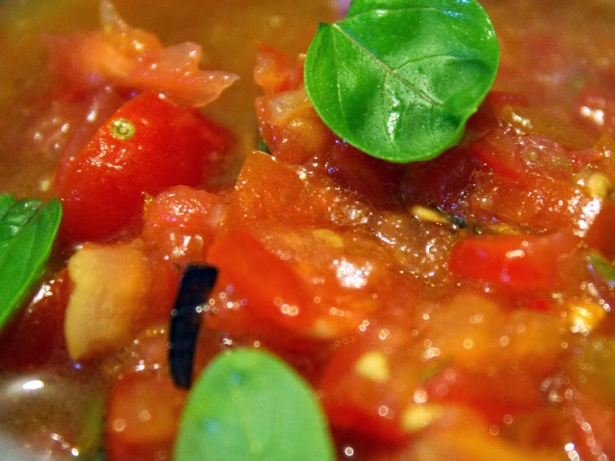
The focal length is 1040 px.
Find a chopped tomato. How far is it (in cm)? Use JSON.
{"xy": [134, 164], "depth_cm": 13.4}
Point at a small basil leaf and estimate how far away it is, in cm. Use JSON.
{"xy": [187, 321], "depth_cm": 11.3}
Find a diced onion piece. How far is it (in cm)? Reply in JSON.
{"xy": [103, 299], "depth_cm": 11.7}
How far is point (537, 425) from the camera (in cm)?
11.2
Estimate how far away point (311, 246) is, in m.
0.118
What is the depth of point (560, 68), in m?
0.170
